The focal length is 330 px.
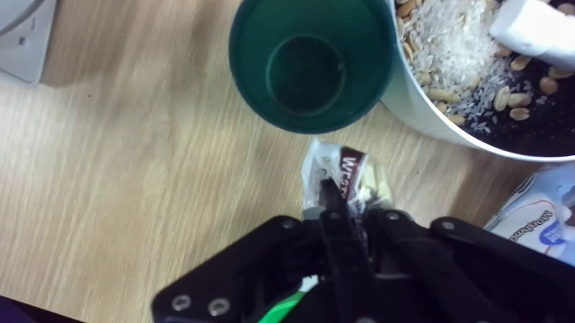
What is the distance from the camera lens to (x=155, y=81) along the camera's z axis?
225 mm

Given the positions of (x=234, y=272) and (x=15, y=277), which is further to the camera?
(x=15, y=277)

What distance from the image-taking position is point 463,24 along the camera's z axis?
0.701 ft

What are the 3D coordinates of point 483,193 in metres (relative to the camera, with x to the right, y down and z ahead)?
(0.143, 0.022, 0.241)

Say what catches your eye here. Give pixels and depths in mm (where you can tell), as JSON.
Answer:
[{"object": "pot", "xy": [418, 116]}, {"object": "green cup", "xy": [310, 76], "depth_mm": 217}, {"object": "small bag", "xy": [352, 173], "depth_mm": 152}]

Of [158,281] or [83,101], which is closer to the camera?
[83,101]

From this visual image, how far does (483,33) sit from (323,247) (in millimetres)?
195

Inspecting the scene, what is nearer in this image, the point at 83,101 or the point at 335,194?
the point at 335,194

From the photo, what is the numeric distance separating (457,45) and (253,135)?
0.486 ft

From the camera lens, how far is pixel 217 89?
0.742ft

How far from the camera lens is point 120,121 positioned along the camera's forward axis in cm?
23.1

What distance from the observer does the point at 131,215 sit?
0.799ft

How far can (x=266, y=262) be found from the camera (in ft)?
0.340

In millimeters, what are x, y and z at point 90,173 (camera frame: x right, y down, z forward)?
(-142, 8, 238)

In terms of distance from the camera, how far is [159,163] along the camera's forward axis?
236mm

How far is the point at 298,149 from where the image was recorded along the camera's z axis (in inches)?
9.20

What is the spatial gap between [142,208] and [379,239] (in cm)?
18.3

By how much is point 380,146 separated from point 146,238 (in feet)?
0.608
